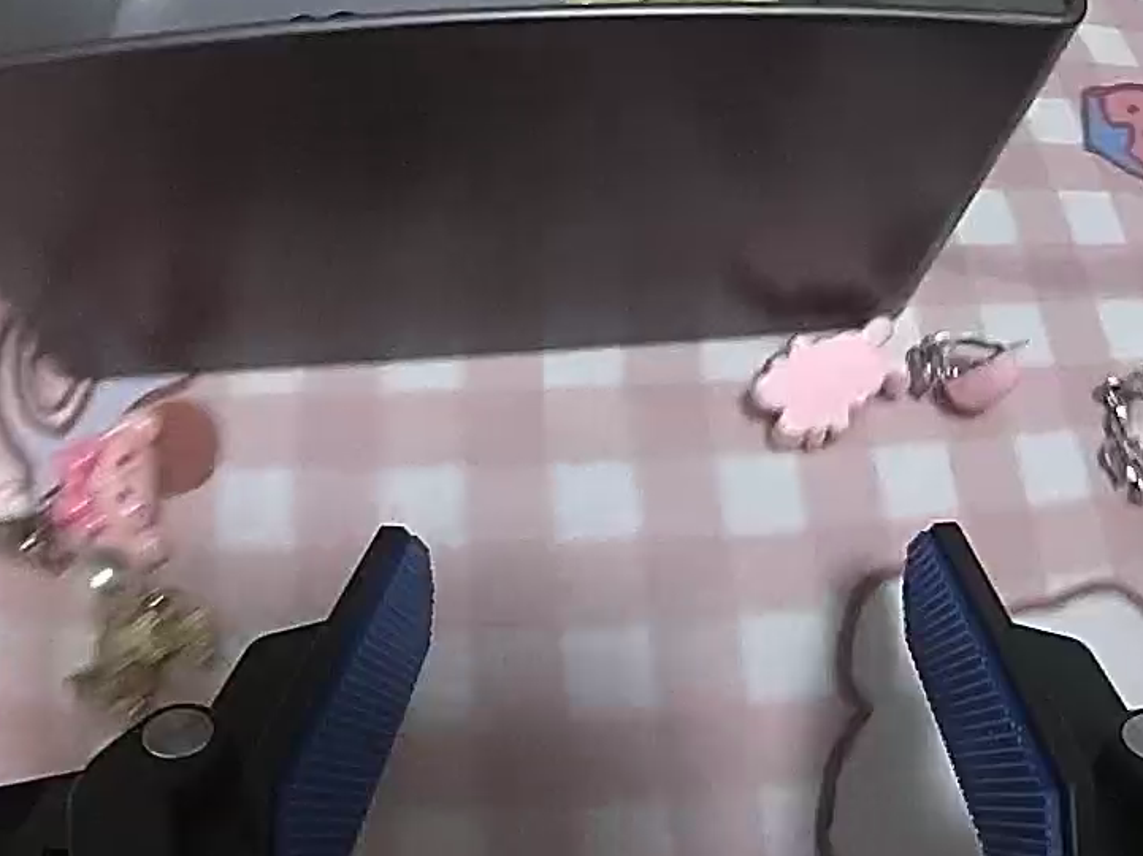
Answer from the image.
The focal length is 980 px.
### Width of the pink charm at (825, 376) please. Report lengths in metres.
0.016

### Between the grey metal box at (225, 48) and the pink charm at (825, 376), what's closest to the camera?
grey metal box

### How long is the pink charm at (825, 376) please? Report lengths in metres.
0.024

